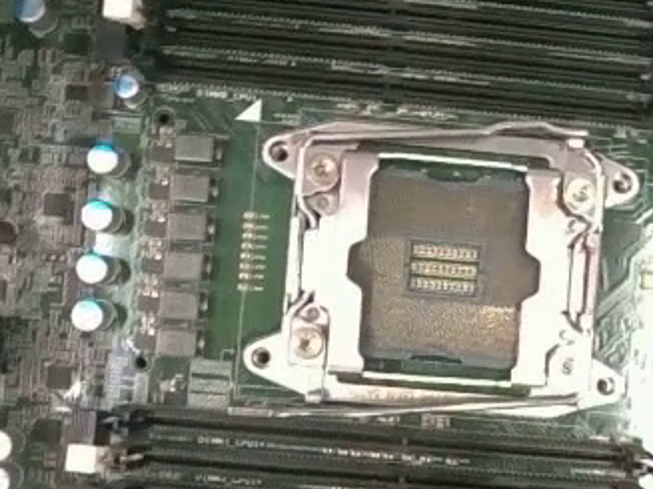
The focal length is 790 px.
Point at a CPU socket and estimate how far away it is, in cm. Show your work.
Pixel: (442, 274)
Opposite edges: (437, 407), (444, 130)
Size in pixels = sqrt((444 - 437)^2 + (407 - 130)^2) = 277 px
True size: about 7.6 cm
Distance = focal length * true size / size in pixels = 790 * 7.6 / 277 = 21.7 cm
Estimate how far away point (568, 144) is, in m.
0.216
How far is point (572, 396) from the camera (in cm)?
21.5
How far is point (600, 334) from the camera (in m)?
0.218
